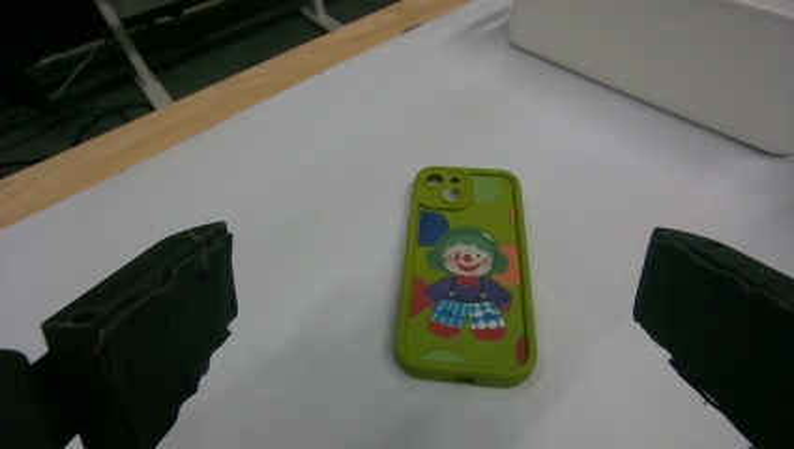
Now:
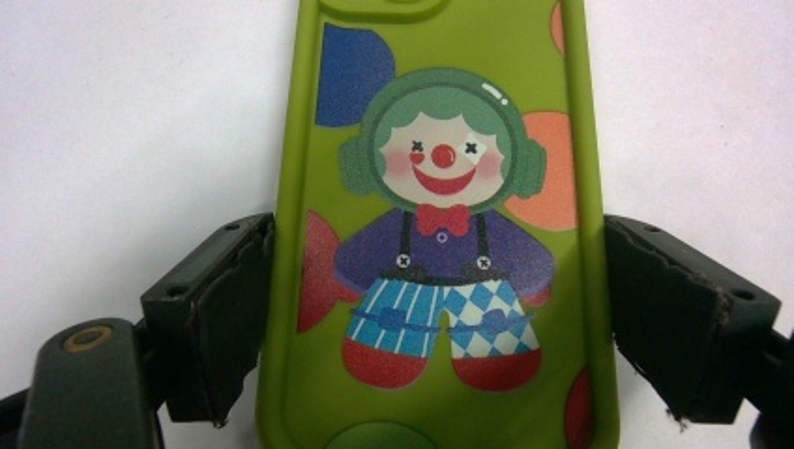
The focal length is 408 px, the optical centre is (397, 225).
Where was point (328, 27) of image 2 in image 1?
[423, 211]
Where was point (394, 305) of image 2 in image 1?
[448, 309]
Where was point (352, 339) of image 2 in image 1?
[432, 320]
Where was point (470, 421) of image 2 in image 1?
[479, 351]
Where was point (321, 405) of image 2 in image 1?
[420, 342]
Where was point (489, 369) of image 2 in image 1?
[485, 333]
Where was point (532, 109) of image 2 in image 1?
[503, 243]
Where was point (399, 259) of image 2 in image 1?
[450, 293]
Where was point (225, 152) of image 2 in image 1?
[377, 256]
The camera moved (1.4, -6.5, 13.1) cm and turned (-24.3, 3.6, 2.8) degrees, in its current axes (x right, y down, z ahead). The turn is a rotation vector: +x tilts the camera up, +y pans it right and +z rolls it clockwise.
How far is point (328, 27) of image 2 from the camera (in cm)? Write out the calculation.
Match in image 1: (423, 211)
Lens distortion: small
Corrected for the turn = (423, 211) rotated by (24.3, -3.6, -2.8) degrees = (393, 23)
Parallax in x = 393 - 328 = 65 px
Pixels from centre = 393 - 397 = -4 px
Depth = (focal length * move right - pixels from centre * move ahead) / parallax = (408 * 1.4 - (-4) * 13.1) / 65 = (571.2 - (-52.4)) / 65 = 623.6 / 65 = 9.6 cm
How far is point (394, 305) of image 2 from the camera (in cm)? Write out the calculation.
Match in image 1: (448, 309)
Lens distortion: small
Corrected for the turn = (448, 309) rotated by (24.3, -3.6, -2.8) degrees = (422, 131)
Parallax in y = 131 - 305 = -174 px
Pixels from centre = 131 - 225 = -94 px
Depth = (focal length * move down - pixels from centre * move ahead) / parallax = (408 * (-6.5) - (-94) * 13.1) / (-174) = (-2652 - (-1231.4)) / (-174) = -1420.6 / (-174) = 8.2 cm
